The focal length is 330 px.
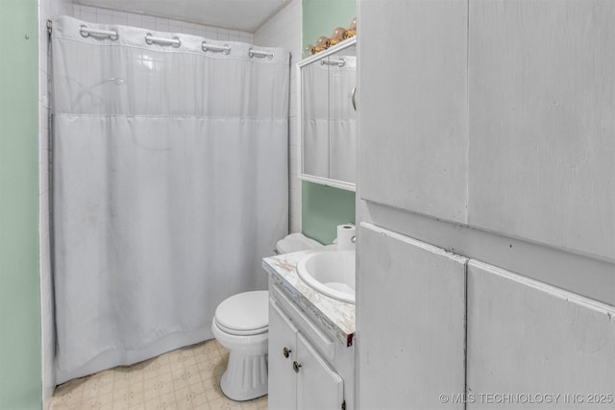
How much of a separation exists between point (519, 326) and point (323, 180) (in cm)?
132

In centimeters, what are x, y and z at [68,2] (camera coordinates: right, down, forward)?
(-150, -128, 208)

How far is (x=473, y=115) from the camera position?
1.72 ft

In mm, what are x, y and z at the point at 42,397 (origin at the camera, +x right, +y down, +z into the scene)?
(-1259, 919, 1573)

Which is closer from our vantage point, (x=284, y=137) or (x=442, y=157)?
(x=442, y=157)

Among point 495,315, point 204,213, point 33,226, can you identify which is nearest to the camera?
point 495,315

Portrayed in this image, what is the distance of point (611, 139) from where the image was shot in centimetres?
37

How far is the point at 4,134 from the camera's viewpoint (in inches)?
40.6

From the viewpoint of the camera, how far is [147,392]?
1823 mm

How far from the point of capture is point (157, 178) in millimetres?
2020

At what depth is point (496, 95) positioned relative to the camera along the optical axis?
1.59 ft

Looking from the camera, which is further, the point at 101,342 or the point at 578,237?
the point at 101,342

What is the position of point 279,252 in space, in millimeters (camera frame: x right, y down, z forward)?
(-177, 294, 2066)

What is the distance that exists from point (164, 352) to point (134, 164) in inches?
48.3

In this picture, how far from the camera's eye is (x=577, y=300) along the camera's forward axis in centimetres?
42

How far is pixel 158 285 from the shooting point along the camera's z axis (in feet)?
6.79

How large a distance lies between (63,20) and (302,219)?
1.69 m

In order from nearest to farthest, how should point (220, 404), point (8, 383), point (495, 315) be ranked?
point (495, 315) → point (8, 383) → point (220, 404)

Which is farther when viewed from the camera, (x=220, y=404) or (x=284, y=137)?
(x=284, y=137)

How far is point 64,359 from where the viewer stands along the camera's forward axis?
6.00ft

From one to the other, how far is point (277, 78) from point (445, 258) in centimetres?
198

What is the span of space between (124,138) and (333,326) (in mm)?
1671

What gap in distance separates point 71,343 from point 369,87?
2.10 meters
